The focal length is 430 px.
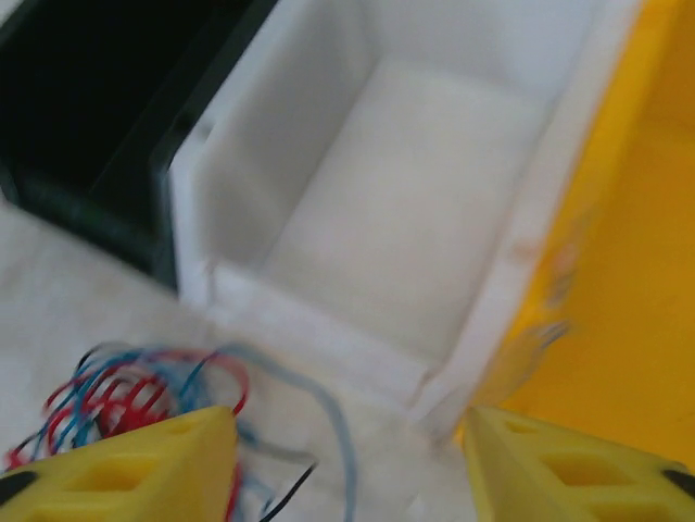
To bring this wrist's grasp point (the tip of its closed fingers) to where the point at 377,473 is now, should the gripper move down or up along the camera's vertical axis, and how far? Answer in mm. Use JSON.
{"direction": "down", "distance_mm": 50}

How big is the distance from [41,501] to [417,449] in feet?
0.474

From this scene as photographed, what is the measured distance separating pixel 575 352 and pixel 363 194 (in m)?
0.120

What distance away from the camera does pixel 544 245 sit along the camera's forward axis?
0.114 meters

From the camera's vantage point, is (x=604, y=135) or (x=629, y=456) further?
(x=604, y=135)

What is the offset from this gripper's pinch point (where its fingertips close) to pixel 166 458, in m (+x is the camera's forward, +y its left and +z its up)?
(-0.025, 0.030, 0.004)

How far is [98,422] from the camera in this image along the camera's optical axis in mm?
183

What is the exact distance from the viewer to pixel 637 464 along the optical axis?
0.214 feet

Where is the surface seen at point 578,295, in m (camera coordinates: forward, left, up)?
(0.184, -0.100, -0.013)

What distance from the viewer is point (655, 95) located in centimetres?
17.7

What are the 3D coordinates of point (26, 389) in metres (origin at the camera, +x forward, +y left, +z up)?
(0.216, 0.164, -0.063)

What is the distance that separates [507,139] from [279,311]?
5.61 inches

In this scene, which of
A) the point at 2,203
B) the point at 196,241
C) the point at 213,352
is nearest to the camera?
the point at 196,241

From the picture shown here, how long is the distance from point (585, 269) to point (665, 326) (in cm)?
3.7

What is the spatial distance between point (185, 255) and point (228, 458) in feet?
0.320

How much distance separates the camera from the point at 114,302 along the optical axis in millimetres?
223

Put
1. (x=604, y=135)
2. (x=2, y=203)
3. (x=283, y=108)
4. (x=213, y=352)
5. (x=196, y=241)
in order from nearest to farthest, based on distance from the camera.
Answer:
(x=604, y=135) < (x=196, y=241) < (x=283, y=108) < (x=213, y=352) < (x=2, y=203)

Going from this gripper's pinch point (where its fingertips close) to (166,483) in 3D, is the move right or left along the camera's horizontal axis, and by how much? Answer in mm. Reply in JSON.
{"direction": "left", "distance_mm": 27}

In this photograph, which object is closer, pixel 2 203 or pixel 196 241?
pixel 196 241

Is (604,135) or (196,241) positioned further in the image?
(196,241)

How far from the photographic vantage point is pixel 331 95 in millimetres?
210

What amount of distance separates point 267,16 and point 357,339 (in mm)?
126

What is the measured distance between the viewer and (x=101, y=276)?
9.03 inches

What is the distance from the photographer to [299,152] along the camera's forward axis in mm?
204

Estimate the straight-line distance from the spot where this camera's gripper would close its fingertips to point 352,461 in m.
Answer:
0.097

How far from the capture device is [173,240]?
166 mm

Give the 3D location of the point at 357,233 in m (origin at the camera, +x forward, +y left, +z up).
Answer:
(0.211, -0.005, 0.016)
